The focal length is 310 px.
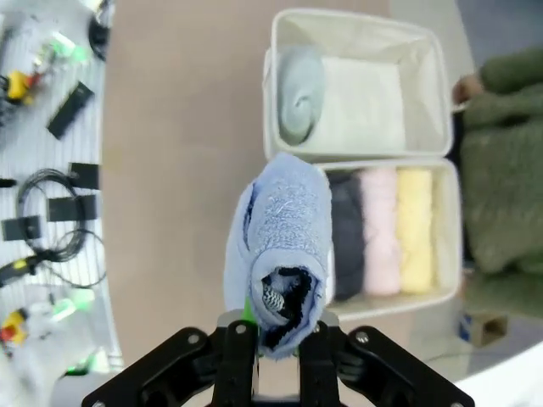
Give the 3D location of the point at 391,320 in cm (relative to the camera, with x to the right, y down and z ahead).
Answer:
(24.4, 22.3, 56.8)

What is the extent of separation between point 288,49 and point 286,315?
46.8 centimetres

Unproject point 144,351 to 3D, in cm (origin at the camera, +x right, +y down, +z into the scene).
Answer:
(-25.1, 27.8, 52.9)

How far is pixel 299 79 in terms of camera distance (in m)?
0.40

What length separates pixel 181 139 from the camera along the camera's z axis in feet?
1.71

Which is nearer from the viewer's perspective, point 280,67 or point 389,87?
point 280,67

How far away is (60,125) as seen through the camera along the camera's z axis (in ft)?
2.02

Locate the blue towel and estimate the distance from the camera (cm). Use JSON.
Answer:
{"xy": [286, 230], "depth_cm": 11.3}

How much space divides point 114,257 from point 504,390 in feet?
3.74

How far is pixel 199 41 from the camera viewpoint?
514 millimetres

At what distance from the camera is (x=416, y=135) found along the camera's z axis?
19.88 inches

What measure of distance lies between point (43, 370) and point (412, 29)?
90.8 cm

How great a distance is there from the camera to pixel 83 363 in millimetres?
619

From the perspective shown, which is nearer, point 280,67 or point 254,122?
point 280,67

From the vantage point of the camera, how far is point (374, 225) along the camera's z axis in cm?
46.9

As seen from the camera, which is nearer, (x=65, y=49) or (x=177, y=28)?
(x=177, y=28)

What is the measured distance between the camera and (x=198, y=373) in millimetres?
97

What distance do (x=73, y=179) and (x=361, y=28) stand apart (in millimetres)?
686
